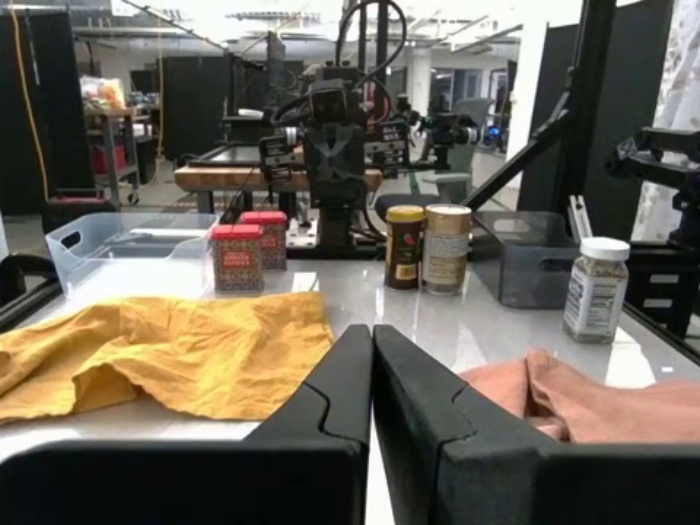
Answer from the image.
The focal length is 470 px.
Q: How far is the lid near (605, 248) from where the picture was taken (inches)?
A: The camera is 18 in from the lid near (605, 248).
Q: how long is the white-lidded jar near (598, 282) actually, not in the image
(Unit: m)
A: It's about 0.11 m long.
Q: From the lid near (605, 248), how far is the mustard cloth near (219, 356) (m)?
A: Roughly 0.40 m in a straight line.
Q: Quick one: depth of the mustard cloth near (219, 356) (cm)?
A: It's roughly 46 cm from the lens.
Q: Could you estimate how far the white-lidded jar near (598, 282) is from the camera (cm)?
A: Looks like 48 cm.
